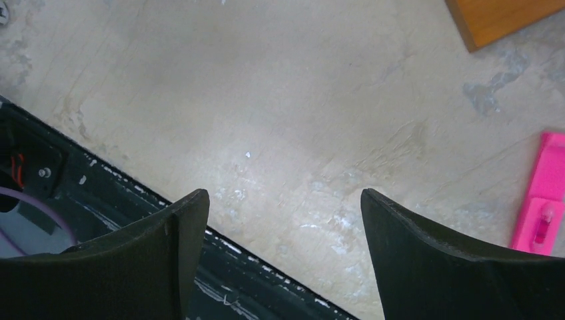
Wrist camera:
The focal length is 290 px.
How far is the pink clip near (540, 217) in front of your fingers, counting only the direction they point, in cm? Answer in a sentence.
Depth-wise, along the approach, the pink clip near (540, 217) lies in front of the fingers by 3.4 cm.
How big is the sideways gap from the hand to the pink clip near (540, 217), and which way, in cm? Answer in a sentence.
The side offset from the fingertips to the pink clip near (540, 217) works out to 21.4 cm to the right.
